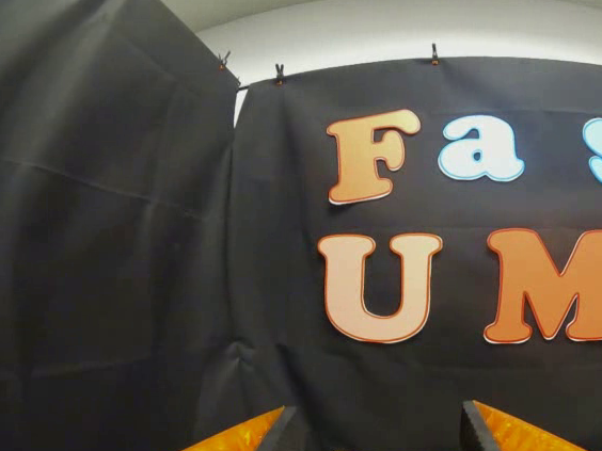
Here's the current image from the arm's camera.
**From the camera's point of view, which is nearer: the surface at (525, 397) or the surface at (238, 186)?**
Of the surface at (525, 397) and the surface at (238, 186), nearest the camera position is the surface at (525, 397).

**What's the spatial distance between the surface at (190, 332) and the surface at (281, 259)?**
The surface at (190, 332) and the surface at (281, 259) are 387 mm apart.

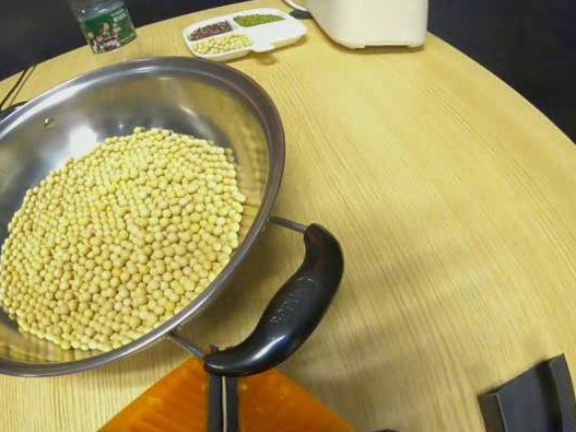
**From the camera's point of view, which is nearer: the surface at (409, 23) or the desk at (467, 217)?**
Of the surface at (409, 23) and the desk at (467, 217), nearest the camera position is the desk at (467, 217).

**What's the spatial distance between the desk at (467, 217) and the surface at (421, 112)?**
The desk at (467, 217) and the surface at (421, 112) are 122 mm apart.

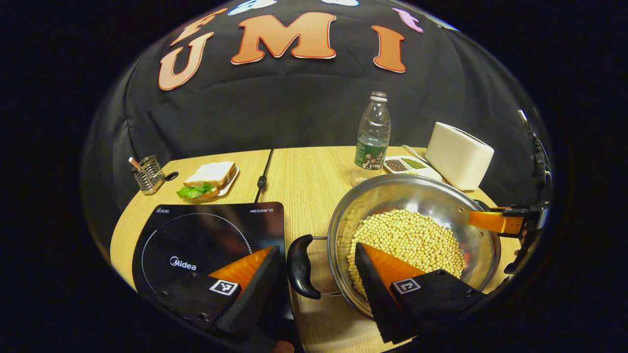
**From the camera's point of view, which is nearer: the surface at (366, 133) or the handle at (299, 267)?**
Of the surface at (366, 133) and the handle at (299, 267), nearest the camera position is the handle at (299, 267).

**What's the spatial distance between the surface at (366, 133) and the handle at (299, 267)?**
The surface at (366, 133) and the handle at (299, 267) are 243 mm apart.

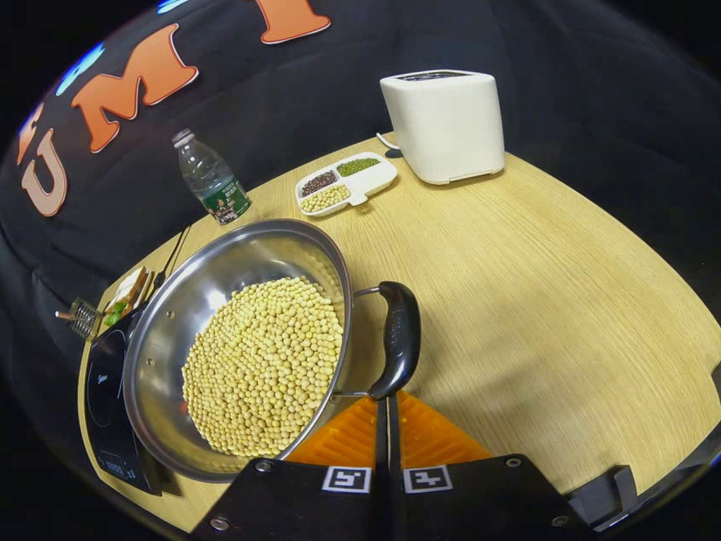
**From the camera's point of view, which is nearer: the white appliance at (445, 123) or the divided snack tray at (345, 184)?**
Of the white appliance at (445, 123) and the divided snack tray at (345, 184), nearest the camera position is the white appliance.

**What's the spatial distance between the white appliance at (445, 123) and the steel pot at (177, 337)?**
The white appliance at (445, 123) and the steel pot at (177, 337) are 400 mm apart.

